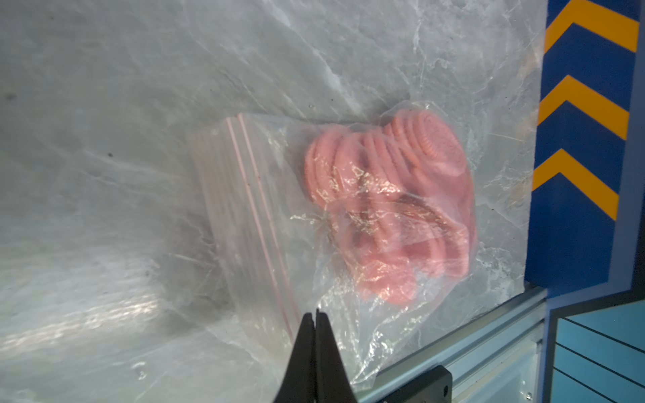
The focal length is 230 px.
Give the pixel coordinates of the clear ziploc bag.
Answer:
(265, 195)

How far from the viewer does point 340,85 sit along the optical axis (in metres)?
0.143

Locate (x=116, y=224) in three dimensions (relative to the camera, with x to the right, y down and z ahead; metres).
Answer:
(-0.089, 0.012, 0.102)

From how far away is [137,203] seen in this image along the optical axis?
104 mm

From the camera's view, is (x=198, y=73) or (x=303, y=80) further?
(x=303, y=80)

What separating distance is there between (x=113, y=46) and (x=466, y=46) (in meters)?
0.239

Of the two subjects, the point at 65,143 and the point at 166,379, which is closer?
the point at 65,143

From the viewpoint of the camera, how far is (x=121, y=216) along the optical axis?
10.2cm

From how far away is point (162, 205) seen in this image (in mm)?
108

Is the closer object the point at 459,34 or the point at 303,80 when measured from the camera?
the point at 303,80

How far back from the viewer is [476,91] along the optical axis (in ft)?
0.658

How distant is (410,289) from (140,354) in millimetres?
141

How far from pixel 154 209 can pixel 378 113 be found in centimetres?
14.4

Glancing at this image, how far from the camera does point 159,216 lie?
108 mm

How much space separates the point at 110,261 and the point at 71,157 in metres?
0.044

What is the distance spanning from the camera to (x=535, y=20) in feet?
0.757

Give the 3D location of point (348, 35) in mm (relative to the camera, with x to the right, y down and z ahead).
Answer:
(21, -94, 141)

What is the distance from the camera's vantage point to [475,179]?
8.36 inches
